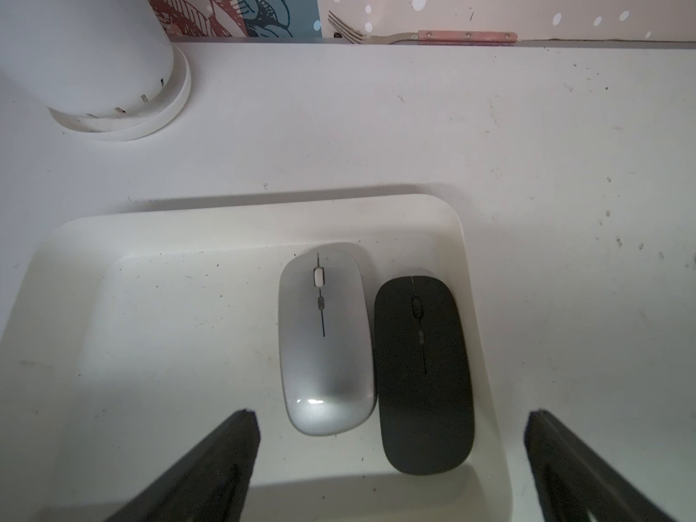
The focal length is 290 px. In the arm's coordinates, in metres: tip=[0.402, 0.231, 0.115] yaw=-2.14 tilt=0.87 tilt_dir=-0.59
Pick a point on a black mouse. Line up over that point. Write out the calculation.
Black mouse: pixel (421, 375)
Where the gripper would land: (385, 412)
Error right in the picture ≈ 0.022 m
Error up in the picture ≈ 0.020 m
Picture right, in the arm's axes = (cos(yaw), sin(yaw)) = (cos(-2.14), sin(-2.14)) = (-0.539, -0.842)
Picture up, in the arm's axes = (-sin(yaw), cos(yaw)) = (0.842, -0.539)
Move = error right × picture right + error up × picture up = 0.022 × (-0.539, -0.842) + 0.020 × (0.842, -0.539) = (0.005, -0.029) m
Target = tip + move = (0.402, 0.231) + (0.005, -0.029) = (0.407, 0.202) m
Distance to move = √(0.005² + (-0.029)²) = 0.029 m
Already lined up (within 0.02 m)? 0.029 ≥ 0.02, so no
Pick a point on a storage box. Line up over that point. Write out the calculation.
Storage box: pixel (251, 213)
Where the gripper would land: (385, 412)
Error right in the picture ≈ -0.095 m
Error up in the picture ≈ 0.115 m
Picture right, in the arm's axes = (cos(yaw), sin(yaw)) = (cos(-2.14), sin(-2.14)) = (-0.539, -0.842)
Picture up, in the arm's axes = (-sin(yaw), cos(yaw)) = (0.842, -0.539)
Move = error right × picture right + error up × picture up = -0.095 × (-0.539, -0.842) + 0.115 × (0.842, -0.539) = (0.148, 0.018) m
Target = tip + move = (0.402, 0.231) + (0.148, 0.018) = (0.550, 0.249) m
Distance to move = √(0.148² + 0.018²) = 0.149 m
Already lined up (within 0.02 m)? 0.149 ≥ 0.02, so no
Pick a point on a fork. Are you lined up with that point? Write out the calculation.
Fork: pixel (421, 36)
Where the gripper would land: (385, 412)
Error right in the picture ≈ 0.038 m
Error up in the picture ≈ 0.372 m
Picture right, in the arm's axes = (cos(yaw), sin(yaw)) = (cos(-2.14), sin(-2.14)) = (-0.539, -0.842)
Picture up, in the arm's axes = (-sin(yaw), cos(yaw)) = (0.842, -0.539)
Move = error right × picture right + error up × picture up = 0.038 × (-0.539, -0.842) + 0.372 × (0.842, -0.539) = (0.293, -0.233) m
Target = tip + move = (0.402, 0.231) + (0.293, -0.233) = (0.695, -0.002) m
Distance to move = √(0.293² + (-0.233)²) = 0.374 m
Lined up (within 0.02 m)? 0.374 ≥ 0.02, so no
